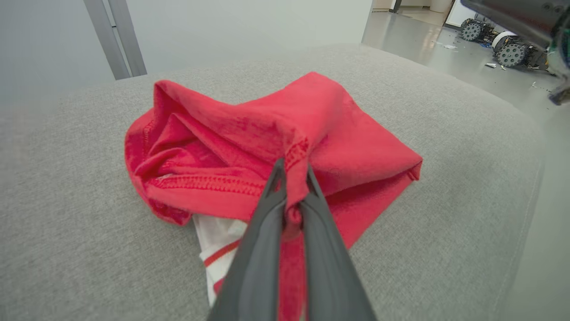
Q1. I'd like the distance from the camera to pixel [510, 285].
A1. Maybe 16.2 centimeters.

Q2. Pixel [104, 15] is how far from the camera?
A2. The depth is 46.5 centimeters.

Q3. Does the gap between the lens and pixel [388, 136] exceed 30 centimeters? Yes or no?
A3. no

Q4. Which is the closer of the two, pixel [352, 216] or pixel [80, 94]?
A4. That's pixel [352, 216].

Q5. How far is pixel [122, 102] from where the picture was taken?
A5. It's 25.2 centimeters away.

